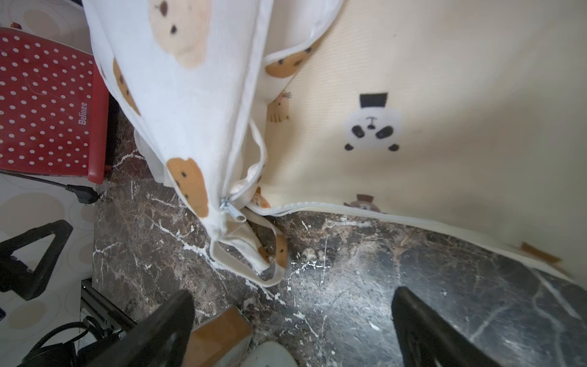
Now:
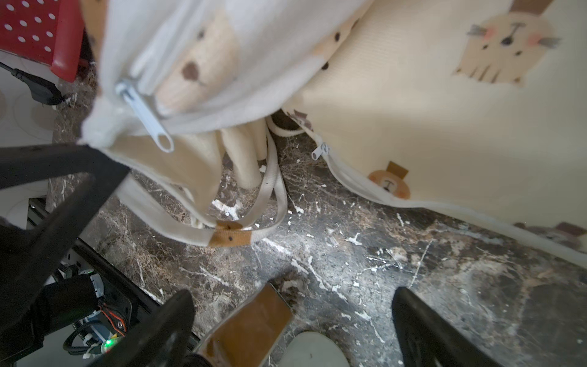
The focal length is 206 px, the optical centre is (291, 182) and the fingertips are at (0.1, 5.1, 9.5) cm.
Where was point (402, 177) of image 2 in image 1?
[260, 193]
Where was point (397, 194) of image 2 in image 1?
[262, 206]
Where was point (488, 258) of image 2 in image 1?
[365, 239]
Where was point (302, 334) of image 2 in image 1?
[262, 345]
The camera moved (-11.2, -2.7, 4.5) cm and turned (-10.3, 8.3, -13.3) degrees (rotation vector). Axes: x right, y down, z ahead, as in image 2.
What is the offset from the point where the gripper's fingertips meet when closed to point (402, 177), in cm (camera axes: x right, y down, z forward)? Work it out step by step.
Match in image 1: (260, 193)
Lens distortion: small
With the camera's turn undone = (260, 193) rotated by (10.3, -8.3, 13.3) degrees = (231, 144)
Disparity in x = 231 − 402 = -171 px
Pixels from centre = 231 − 291 = -60 px
Depth = (focal length × move right − pixels from centre × move ahead) ÷ disparity = (206 × (-11.2) − (-60) × 4.5) ÷ (-171) = (-2307.2 − (-270)) ÷ (-171) = -2037.2 ÷ (-171) = 11.9 cm
Right of the camera = (x − centre x) × depth ÷ focal length = (402 − 291) × 11.9 ÷ 206 = 6.4 cm
Down from the camera = (y − centre y) × depth ÷ focal length = (177 − 182) × 11.9 ÷ 206 = -0.3 cm
Offset = (right, down, depth) − fingertips = (6.4, -0.3, 11.9) − (0.1, 5.1, 9.5) = (6.3, -5.4, 2.4) cm
Between the fingers? no
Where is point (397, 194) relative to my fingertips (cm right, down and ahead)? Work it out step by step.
Match in image 1: (262, 206)
Lens distortion: small
With the camera's turn undone = (262, 206) rotated by (10.3, -8.3, 13.3) degrees = (230, 158)
Disparity in x = 230 − 397 = -167 px
Pixels from centre = 230 − 291 = -61 px
Depth = (focal length × move right − pixels from centre × move ahead) ÷ disparity = (206 × (-11.2) − (-61) × 4.5) ÷ (-167) = (-2307.2 − (-274.5)) ÷ (-167) = -2032.7 ÷ (-167) = 12.2 cm
Right of the camera = (x − centre x) × depth ÷ focal length = (397 − 291) × 12.2 ÷ 206 = 6.3 cm
Down from the camera = (y − centre y) × depth ÷ focal length = (194 − 182) × 12.2 ÷ 206 = 0.7 cm
Offset = (right, down, depth) − fingertips = (6.3, 0.7, 12.2) − (0.1, 5.1, 9.5) = (6.2, -4.4, 2.7) cm
Between the fingers? no
